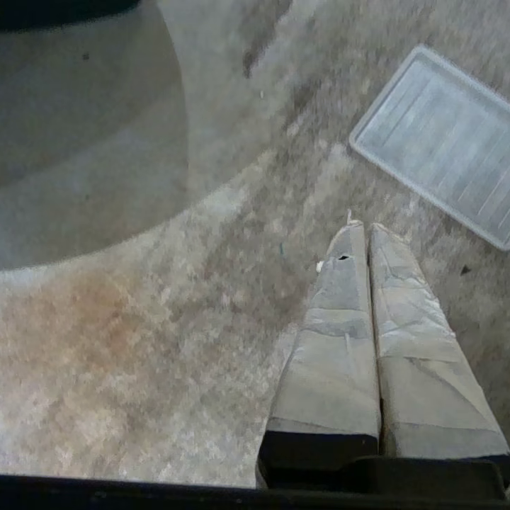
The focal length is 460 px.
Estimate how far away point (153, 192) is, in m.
0.625
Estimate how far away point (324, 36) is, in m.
0.659
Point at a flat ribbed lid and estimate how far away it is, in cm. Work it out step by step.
Position in the image: (464, 146)
Opposite edges: (425, 200), (497, 93)
Span in pixels = √((497 - 425)² + (200 - 93)²) = 129 px
True span ≈ 18.8 cm
Distance = focal length · true span / span in pixels = 460 · 18.8 / 129 = 67.0 cm
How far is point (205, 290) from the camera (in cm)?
61.1
